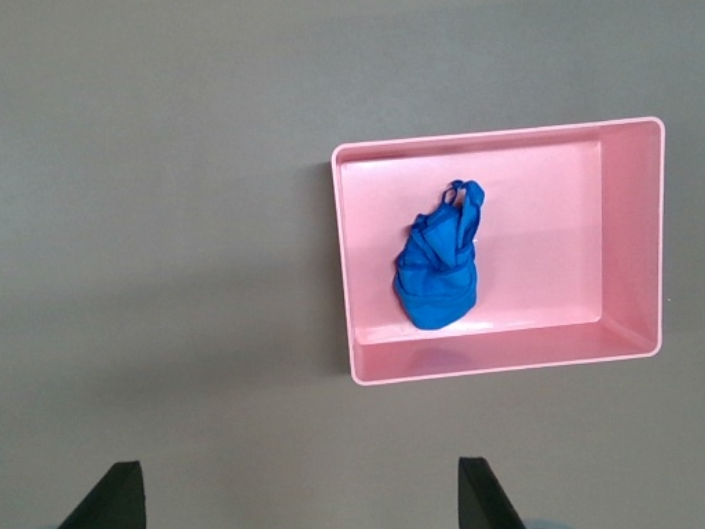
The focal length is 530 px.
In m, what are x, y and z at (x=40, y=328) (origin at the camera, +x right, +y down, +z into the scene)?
(-0.366, 0.075, 0.610)

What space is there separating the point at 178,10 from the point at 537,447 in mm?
657

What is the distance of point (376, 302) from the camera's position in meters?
0.627

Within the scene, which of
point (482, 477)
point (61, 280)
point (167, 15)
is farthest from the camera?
point (61, 280)

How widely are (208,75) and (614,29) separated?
17.49 inches

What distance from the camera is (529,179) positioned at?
2.003 feet

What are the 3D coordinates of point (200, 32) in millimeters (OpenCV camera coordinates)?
(-163, -248, 567)

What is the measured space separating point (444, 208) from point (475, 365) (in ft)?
0.566

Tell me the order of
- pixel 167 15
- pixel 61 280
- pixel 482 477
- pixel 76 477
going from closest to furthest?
pixel 482 477 → pixel 167 15 → pixel 61 280 → pixel 76 477

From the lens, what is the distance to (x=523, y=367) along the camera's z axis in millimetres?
549

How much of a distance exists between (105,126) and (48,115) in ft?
0.204

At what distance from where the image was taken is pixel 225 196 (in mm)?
597

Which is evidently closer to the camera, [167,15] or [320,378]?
[167,15]

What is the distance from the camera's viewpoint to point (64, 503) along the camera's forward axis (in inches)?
25.46

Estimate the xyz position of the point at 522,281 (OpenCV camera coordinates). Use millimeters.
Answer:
(199, 20, 630)

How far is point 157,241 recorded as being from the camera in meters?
0.601

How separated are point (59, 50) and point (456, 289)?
50.3 centimetres

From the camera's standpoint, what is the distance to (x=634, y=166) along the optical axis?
21.87 inches

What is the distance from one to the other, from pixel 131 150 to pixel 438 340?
40.9 centimetres

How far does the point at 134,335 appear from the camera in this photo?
61.7cm

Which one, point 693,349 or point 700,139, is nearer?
point 700,139

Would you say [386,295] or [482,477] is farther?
[386,295]

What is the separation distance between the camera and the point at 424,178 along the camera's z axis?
0.606m
